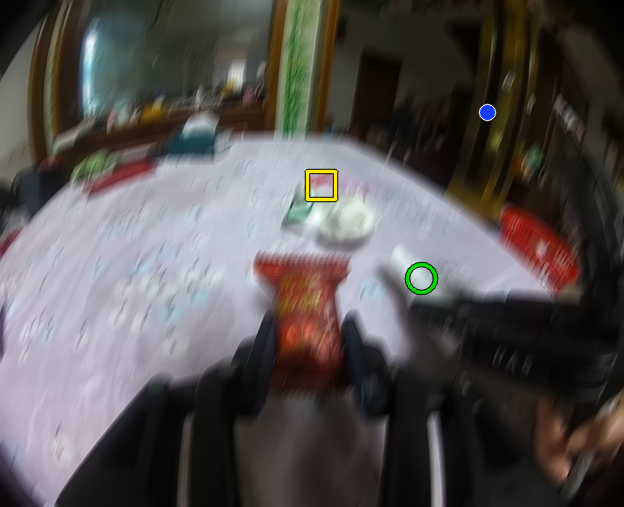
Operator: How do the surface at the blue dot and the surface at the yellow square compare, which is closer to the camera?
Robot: surface at the yellow square
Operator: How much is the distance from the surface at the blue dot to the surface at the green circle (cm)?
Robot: 216.7
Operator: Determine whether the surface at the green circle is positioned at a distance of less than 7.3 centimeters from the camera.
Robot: nope
